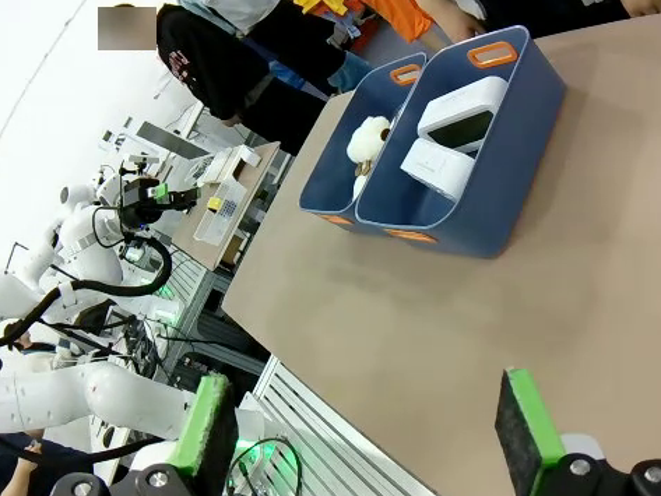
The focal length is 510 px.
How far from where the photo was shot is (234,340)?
7.501ft

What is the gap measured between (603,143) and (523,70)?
0.117m

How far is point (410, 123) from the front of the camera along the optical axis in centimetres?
67.6

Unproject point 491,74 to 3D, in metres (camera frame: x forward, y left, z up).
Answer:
(0.649, -0.220, 0.239)

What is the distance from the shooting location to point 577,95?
0.538m

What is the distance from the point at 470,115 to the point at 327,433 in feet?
1.985

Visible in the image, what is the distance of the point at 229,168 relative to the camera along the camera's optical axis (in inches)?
92.97

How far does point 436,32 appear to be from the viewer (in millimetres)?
2289

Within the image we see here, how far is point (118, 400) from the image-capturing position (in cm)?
88.6

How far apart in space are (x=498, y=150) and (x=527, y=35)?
155mm

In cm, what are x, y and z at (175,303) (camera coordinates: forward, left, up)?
(218.8, 69.2, -24.7)

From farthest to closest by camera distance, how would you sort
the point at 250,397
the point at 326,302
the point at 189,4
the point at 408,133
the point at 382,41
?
1. the point at 382,41
2. the point at 189,4
3. the point at 250,397
4. the point at 326,302
5. the point at 408,133

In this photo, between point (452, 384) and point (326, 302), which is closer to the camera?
point (452, 384)

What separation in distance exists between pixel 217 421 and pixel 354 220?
59.6 centimetres

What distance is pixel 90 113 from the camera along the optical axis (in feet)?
12.210

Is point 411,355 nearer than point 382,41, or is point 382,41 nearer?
point 411,355

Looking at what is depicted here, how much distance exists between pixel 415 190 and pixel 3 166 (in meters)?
3.993

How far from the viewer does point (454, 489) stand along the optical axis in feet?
1.437

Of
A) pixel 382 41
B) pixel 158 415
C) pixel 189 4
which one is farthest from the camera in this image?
pixel 382 41

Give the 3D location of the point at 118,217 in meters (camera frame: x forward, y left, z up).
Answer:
(0.974, 0.432, 0.063)

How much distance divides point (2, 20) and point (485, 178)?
4324 mm

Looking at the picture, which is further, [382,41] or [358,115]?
[382,41]

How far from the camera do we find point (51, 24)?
342.4cm
